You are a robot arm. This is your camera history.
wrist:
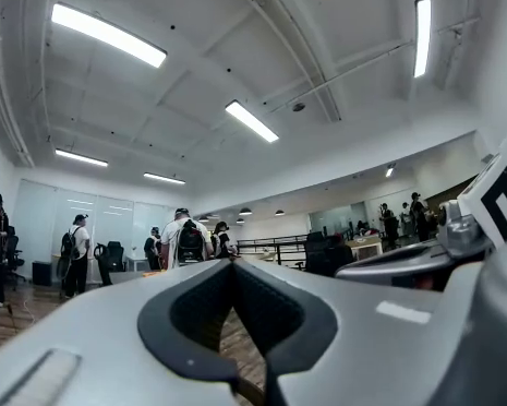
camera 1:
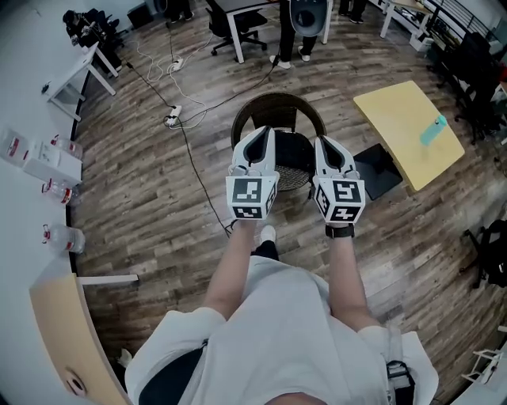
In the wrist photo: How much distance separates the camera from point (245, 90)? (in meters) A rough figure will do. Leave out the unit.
2.6
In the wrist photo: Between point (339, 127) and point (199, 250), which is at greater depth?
point (339, 127)
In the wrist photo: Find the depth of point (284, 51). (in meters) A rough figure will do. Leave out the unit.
1.9
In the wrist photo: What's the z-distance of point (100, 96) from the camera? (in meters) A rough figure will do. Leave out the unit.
2.0
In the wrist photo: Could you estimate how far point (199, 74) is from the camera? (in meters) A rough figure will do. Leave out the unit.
2.1
